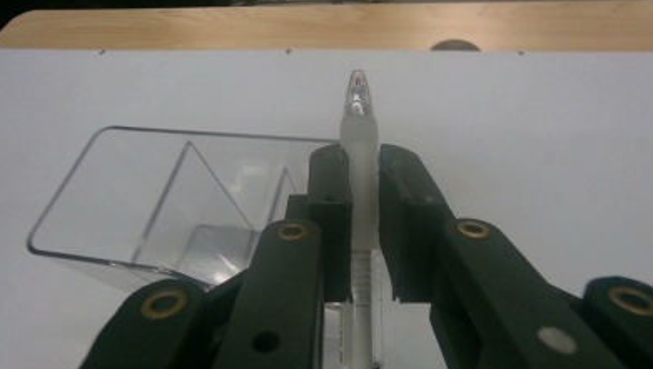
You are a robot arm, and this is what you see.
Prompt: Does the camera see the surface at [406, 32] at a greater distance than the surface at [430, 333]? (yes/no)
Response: yes

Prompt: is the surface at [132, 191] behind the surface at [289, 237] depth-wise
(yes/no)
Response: yes

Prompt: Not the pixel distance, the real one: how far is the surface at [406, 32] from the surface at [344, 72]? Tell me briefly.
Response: Straight line: 0.099 m.

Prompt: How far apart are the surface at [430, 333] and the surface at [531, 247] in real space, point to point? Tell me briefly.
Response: The distance is about 0.080 m.

